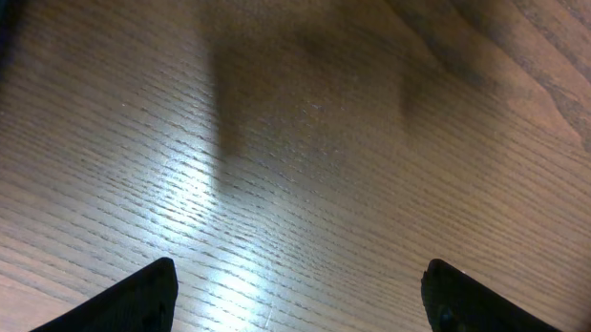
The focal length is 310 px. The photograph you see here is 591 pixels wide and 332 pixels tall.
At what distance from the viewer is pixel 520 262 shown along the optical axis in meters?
0.169

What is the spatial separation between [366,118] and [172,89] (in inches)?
3.35

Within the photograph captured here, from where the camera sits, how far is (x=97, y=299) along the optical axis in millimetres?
68

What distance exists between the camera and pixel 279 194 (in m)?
0.147

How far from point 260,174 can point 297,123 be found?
2.9 cm

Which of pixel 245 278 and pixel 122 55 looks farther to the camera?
pixel 245 278

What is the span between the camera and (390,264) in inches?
6.41

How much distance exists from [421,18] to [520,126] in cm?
7.1

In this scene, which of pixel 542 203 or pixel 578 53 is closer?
pixel 578 53

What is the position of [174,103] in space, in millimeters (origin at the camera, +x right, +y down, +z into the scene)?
(-52, -27, 133)

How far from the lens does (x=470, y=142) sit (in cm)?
14.7

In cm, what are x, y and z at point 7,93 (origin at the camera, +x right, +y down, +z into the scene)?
(-11.8, -3.0, 12.7)

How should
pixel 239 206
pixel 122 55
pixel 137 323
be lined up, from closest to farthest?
pixel 137 323 → pixel 122 55 → pixel 239 206

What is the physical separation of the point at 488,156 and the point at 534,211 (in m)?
0.043

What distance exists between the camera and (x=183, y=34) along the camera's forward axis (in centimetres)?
12.5

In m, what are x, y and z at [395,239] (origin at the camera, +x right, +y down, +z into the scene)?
(0.052, 0.038, 0.159)

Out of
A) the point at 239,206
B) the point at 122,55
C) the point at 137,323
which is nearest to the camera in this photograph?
the point at 137,323

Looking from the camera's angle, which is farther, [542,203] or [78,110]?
[542,203]

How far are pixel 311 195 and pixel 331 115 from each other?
39 mm

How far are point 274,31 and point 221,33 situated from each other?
0.022m

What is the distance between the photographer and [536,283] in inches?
6.82

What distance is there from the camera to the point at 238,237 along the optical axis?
15.2cm

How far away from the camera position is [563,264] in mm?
171
